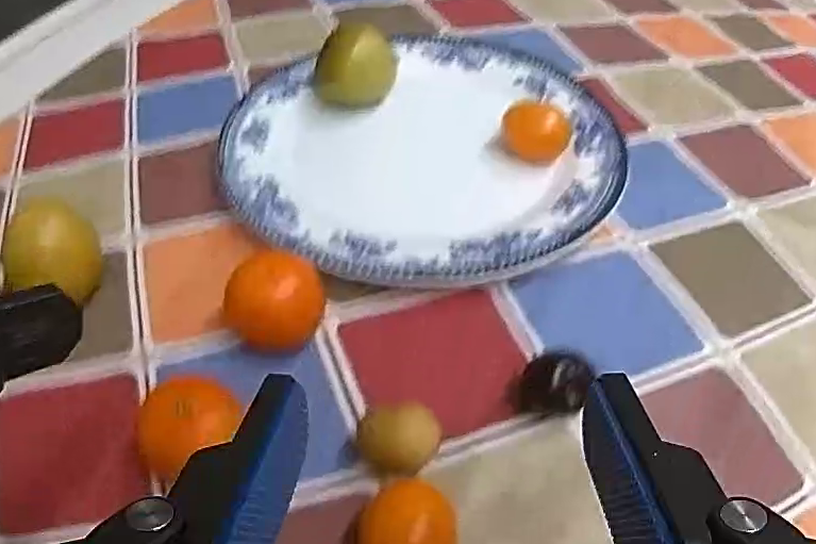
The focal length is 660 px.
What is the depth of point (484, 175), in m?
0.336
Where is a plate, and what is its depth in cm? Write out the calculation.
Location: (402, 193)
Edge pixels: (218, 160), (626, 160)
Size in the image = 626 − 218 = 408 px
Actual size ≈ 21.0 cm
Distance from the camera = focal length × actual size / size in the image = 660 × 21.0 / 408 = 34.0 cm
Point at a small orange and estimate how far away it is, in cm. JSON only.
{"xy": [409, 529], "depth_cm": 17.5}
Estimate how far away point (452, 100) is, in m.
0.386
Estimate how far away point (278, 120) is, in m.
0.358
